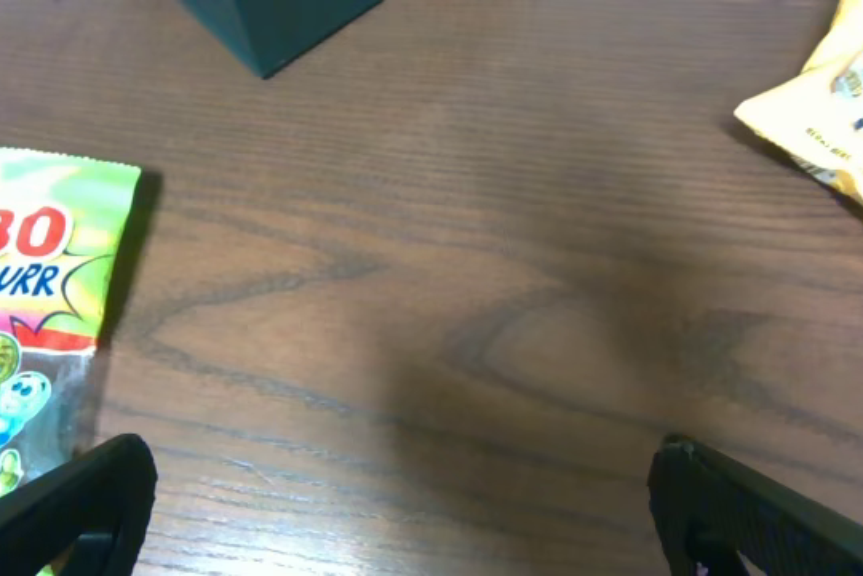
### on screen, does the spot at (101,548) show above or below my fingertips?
below

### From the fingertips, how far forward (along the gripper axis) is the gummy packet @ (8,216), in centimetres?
13.2 centimetres

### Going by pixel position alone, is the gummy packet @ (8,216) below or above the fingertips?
above

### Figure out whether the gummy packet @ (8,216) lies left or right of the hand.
left

